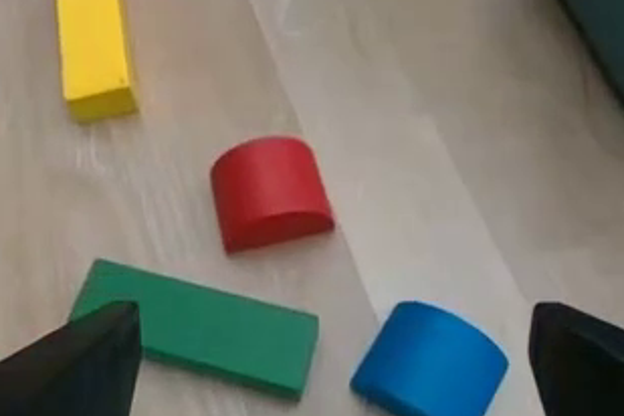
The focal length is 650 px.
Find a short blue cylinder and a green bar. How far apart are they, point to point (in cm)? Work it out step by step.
Short blue cylinder: pixel (431, 374), depth ≈ 17.9 cm
Green bar: pixel (198, 330), depth ≈ 19.5 cm
Difference in the image plane ≈ 6.6 cm
Depth difference = 19.5 - 17.9 = 1.6 cm
Straight-line distance = √(difference in the image plane² + depth difference²) = √(6.6² + 1.6²) = 6.8 cm
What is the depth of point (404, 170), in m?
0.231
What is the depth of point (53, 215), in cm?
23.2
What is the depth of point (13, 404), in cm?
6.8
